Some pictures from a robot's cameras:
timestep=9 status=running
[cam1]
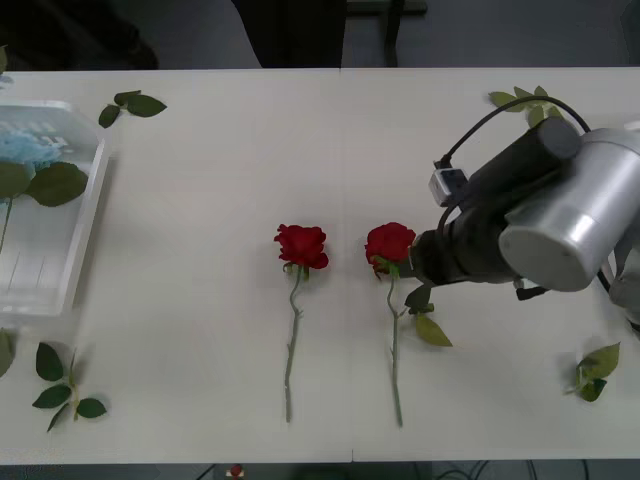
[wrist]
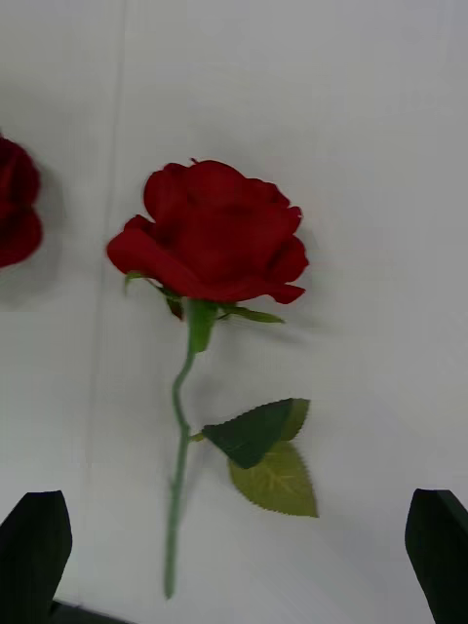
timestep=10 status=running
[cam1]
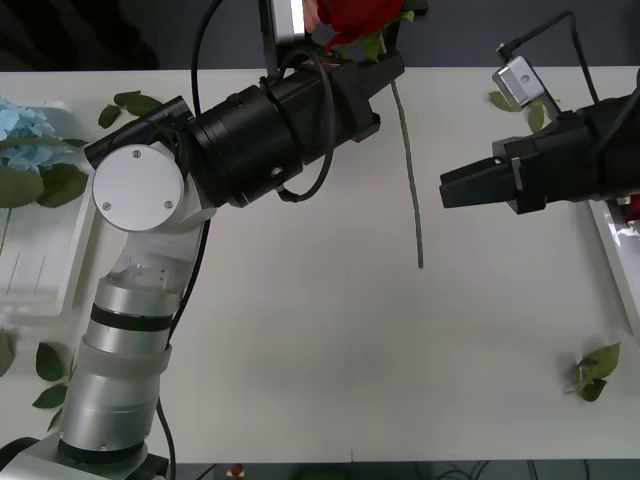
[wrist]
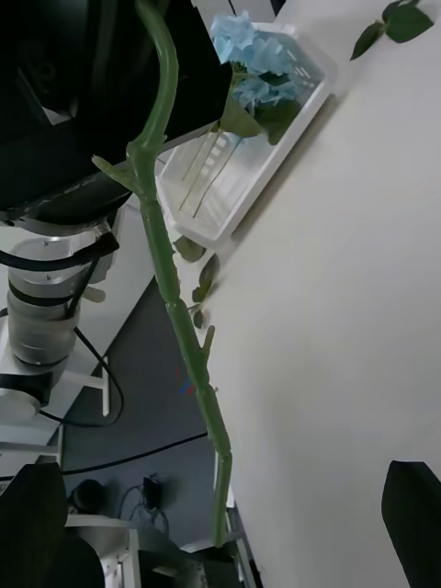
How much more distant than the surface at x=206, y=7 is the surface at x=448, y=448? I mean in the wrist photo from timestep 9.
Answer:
Something like 3.5 centimeters.
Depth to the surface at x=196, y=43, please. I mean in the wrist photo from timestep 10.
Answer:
Close to 14.6 centimeters.
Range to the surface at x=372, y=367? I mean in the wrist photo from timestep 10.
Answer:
39.1 centimeters, roughly.
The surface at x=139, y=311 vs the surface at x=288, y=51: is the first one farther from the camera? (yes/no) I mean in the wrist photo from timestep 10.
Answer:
Yes.
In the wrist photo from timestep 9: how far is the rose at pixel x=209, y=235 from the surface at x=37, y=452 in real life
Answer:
That's roughly 23.2 centimeters.
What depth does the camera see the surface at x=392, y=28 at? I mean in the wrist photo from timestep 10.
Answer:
51.8 centimeters.
